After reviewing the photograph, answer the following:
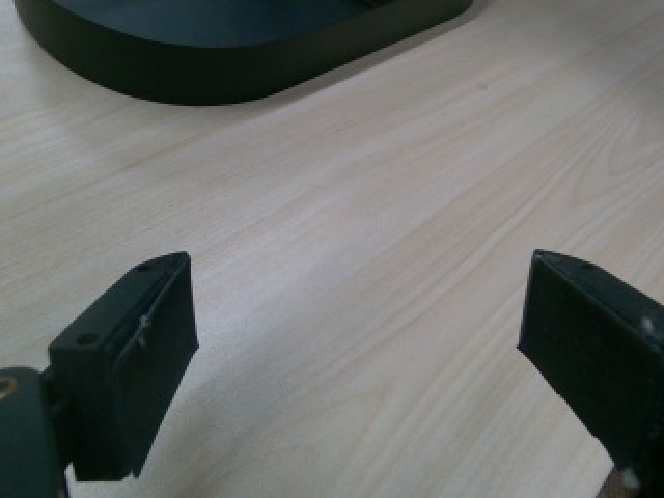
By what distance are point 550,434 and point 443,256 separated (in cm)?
7.2

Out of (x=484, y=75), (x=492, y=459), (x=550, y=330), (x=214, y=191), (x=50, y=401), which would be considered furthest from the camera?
(x=484, y=75)

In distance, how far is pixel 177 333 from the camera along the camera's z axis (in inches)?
3.48

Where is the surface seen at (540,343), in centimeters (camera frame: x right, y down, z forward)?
(4.2, 1.9, 9.3)

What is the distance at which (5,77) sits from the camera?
0.170 meters

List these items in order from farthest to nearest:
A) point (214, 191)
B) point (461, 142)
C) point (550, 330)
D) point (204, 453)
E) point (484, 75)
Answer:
point (484, 75) → point (461, 142) → point (214, 191) → point (204, 453) → point (550, 330)

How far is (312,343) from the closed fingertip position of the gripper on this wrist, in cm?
4.5

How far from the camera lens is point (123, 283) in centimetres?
8.1

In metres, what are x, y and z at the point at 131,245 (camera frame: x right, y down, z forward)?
(-0.068, -0.001, 0.149)

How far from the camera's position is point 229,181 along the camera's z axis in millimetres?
173

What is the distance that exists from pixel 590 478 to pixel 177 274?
14.7 centimetres

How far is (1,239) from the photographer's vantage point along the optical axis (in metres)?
0.138

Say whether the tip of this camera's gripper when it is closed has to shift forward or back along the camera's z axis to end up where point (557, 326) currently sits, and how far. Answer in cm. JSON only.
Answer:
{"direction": "back", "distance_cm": 2.6}

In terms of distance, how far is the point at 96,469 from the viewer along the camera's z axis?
0.222ft

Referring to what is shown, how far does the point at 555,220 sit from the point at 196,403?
6.79 inches

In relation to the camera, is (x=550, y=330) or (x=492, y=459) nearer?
(x=550, y=330)

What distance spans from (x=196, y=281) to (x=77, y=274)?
3.7 cm

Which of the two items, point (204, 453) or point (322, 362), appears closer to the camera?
point (204, 453)

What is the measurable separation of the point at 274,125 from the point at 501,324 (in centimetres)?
12.3

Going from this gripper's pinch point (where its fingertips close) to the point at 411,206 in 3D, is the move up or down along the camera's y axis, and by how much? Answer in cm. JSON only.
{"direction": "up", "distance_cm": 2.4}

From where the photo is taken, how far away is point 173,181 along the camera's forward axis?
166 mm

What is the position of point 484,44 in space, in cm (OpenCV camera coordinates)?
(9.2, -12.3, 27.3)

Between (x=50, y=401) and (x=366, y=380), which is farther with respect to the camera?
(x=366, y=380)

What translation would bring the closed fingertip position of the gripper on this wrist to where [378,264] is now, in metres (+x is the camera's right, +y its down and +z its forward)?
(0.012, -0.001, 0.058)

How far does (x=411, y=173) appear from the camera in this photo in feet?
0.659

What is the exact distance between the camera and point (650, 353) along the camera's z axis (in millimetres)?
66

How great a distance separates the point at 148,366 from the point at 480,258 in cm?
14.4
